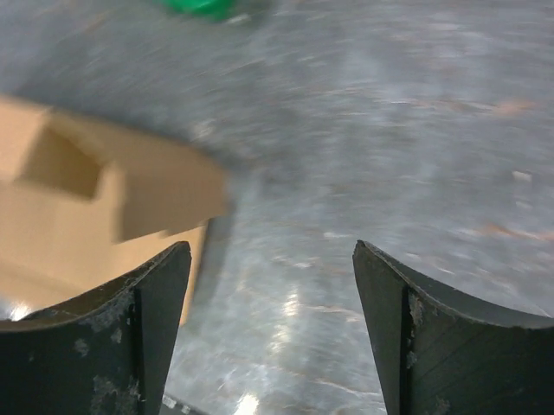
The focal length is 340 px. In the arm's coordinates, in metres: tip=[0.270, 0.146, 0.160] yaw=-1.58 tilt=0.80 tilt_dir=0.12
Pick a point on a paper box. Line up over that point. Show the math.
Paper box: at (99, 194)
Spot straight below the gripper: (293, 213)
Offset right in the image ≈ -0.180 m
Offset up in the image ≈ 0.016 m
Image right, in the arm's axes = (cos(yaw), sin(yaw)) = (cos(-1.58), sin(-1.58)) = (-0.009, -1.000)
Image up, in the arm's axes = (-sin(yaw), cos(yaw)) = (1.000, -0.009)
Move = offset right × image right + offset up × image up = -0.180 × (-0.009, -1.000) + 0.016 × (1.000, -0.009) = (0.018, 0.180) m
New position = tip + move = (0.270, 0.146) + (0.018, 0.180) = (0.288, 0.326) m
Distance to move = √(0.018² + 0.180²) = 0.181 m
Lined up to begin with (within 0.02 m)? 0.181 ≥ 0.02, so no
